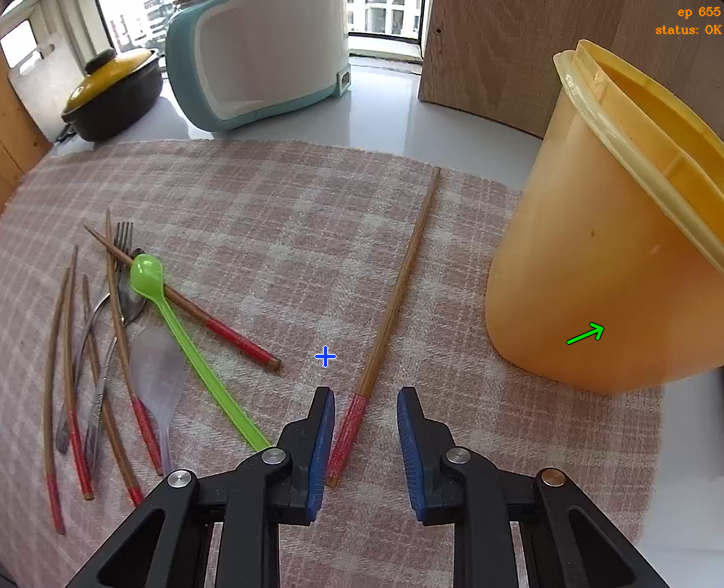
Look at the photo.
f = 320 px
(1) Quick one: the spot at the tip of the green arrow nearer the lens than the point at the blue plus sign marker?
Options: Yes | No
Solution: Yes
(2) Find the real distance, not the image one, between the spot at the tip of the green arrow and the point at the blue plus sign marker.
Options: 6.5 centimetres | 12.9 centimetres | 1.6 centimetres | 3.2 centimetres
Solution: 12.9 centimetres
